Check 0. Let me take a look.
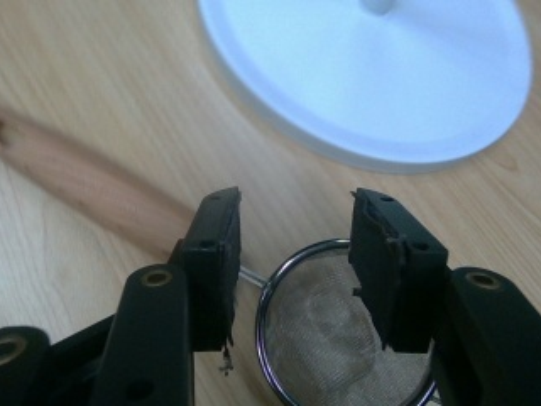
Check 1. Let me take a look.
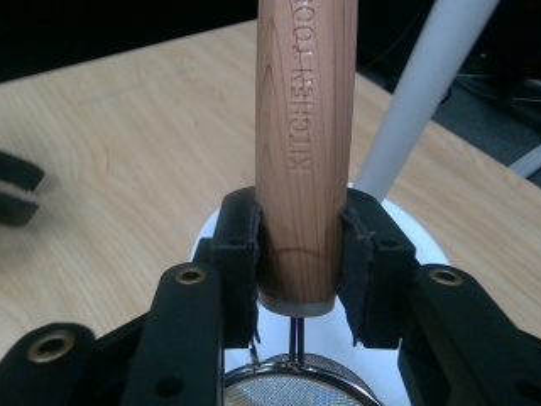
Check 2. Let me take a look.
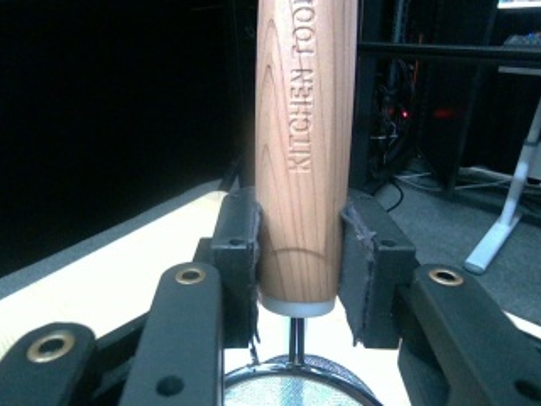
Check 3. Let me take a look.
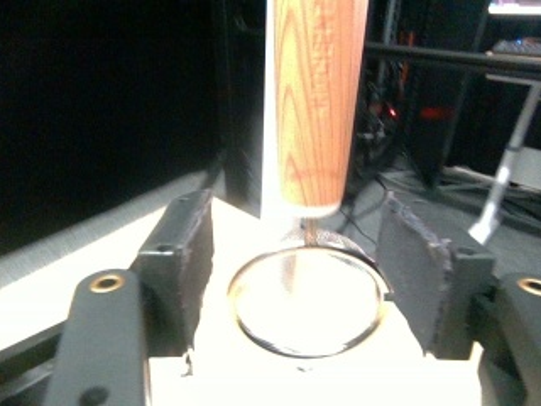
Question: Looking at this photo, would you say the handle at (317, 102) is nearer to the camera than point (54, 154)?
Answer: Yes

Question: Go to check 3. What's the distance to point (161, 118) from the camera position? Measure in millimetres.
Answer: About 1381 millimetres

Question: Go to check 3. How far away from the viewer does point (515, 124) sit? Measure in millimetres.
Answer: About 1696 millimetres

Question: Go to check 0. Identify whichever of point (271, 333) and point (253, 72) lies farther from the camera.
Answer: Point (253, 72)

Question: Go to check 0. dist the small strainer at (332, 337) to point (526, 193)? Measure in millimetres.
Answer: About 147 millimetres

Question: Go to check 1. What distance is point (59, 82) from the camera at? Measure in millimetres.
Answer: About 427 millimetres

